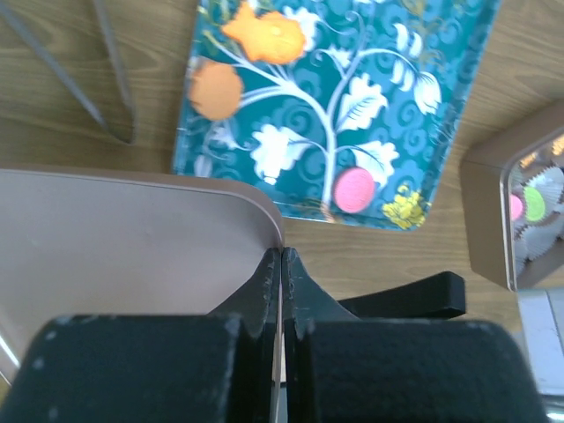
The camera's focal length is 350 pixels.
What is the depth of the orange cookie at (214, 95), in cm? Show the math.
Actual size ≈ 3.9 cm
Edge pixels: (209, 119), (221, 63)
Apparent size = √((221 − 209)² + (119 − 63)²) = 57 px
Depth = focal length × actual size / apparent size = 350 × 3.9 / 57 = 23.9 cm
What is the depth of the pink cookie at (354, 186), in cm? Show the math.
Actual size ≈ 4.4 cm
Edge pixels: (354, 167), (354, 212)
Apparent size = 212 − 167 = 45 px
Depth = focal length × actual size / apparent size = 350 × 4.4 / 45 = 34.2 cm
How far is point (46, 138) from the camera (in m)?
0.232
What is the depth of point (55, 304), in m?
0.193
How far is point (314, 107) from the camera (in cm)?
29.5
